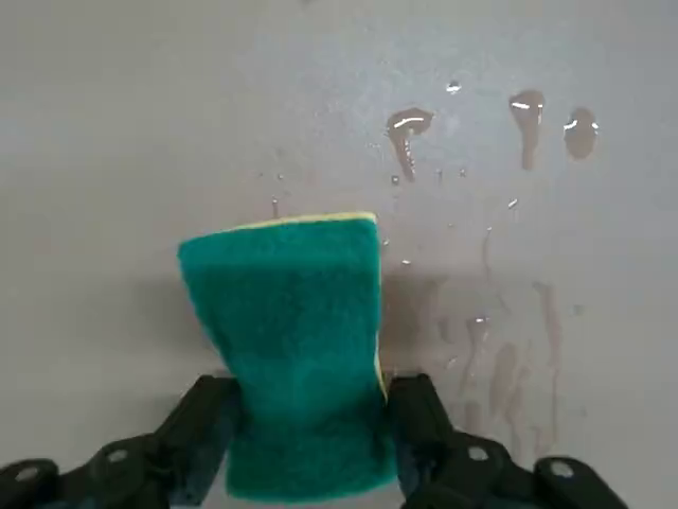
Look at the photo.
Question: What distance separates point (74, 281) from the camera?
A: 12.0 in B: 6.9 in
Answer: B: 6.9 in

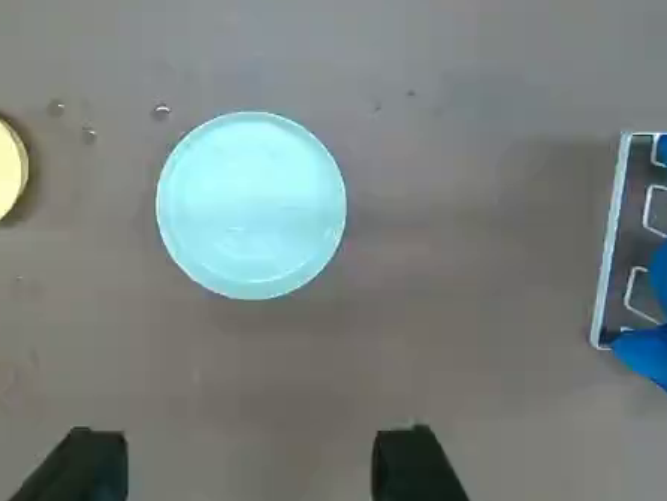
Question: What distance separates point (163, 165) from the camera?
A: 45.7 in B: 22.0 in C: 10.6 in
Answer: B: 22.0 in

